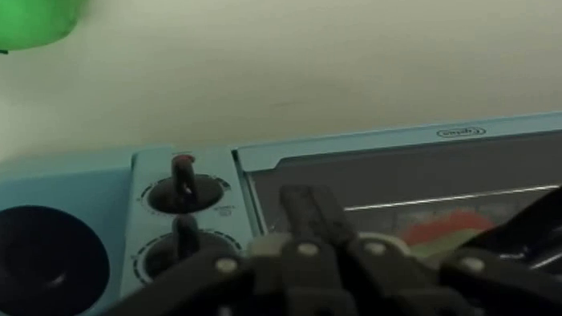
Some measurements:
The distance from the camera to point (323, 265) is 124 millimetres.
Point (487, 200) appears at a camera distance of 313 millimetres.
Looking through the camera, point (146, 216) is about 266 millimetres away.
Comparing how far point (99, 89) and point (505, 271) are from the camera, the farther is point (99, 89).
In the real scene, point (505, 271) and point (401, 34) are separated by 260 millimetres, point to point.
